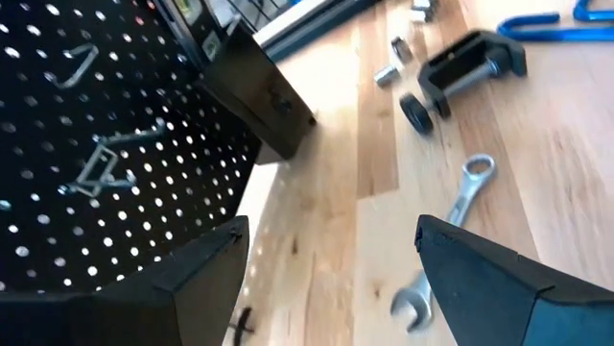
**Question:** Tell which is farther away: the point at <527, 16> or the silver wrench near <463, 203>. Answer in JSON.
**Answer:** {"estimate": "point at <527, 16>"}

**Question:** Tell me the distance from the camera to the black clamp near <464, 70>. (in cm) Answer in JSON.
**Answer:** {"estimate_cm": 27.5}

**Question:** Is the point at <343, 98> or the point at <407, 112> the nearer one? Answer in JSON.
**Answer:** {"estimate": "point at <407, 112>"}

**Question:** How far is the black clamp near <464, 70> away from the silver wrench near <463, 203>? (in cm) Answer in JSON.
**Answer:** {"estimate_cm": 12.4}

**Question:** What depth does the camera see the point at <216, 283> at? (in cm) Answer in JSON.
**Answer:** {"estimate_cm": 7.7}

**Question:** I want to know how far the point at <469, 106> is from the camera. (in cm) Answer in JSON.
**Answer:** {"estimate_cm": 27.8}

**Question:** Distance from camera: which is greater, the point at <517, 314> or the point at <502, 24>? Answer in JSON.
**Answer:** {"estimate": "point at <502, 24>"}

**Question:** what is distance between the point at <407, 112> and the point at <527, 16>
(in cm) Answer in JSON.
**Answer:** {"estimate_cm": 13.7}

